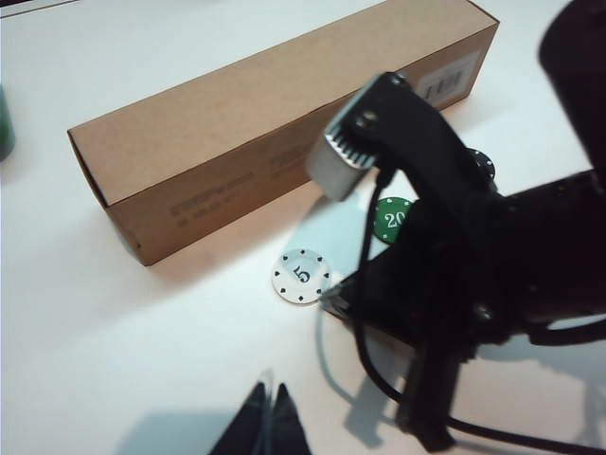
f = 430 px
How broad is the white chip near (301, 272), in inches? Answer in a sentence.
The breadth of the white chip near (301, 272) is about 1.5in.
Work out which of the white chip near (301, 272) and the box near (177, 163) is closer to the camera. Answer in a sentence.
Of the white chip near (301, 272) and the box near (177, 163), the one in front from the camera's view is the box.
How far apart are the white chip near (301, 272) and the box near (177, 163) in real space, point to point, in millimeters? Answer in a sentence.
The segment joining the white chip near (301, 272) and the box near (177, 163) has a length of 102mm.
